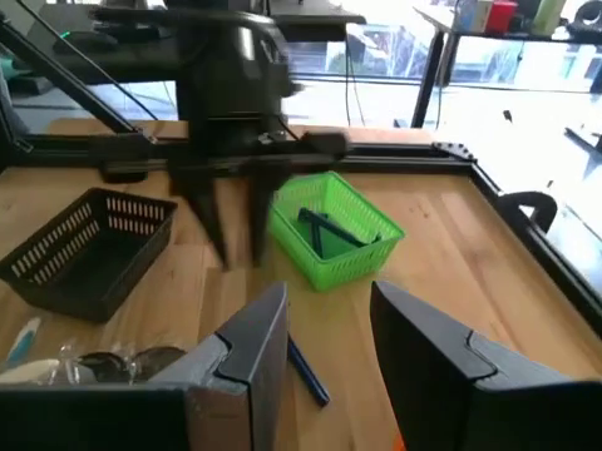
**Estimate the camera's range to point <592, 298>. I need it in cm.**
44.3 cm.

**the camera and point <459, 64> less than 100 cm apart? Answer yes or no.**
No.

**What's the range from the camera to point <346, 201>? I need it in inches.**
20.3 in.

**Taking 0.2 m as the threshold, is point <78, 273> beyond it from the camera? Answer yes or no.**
Yes.

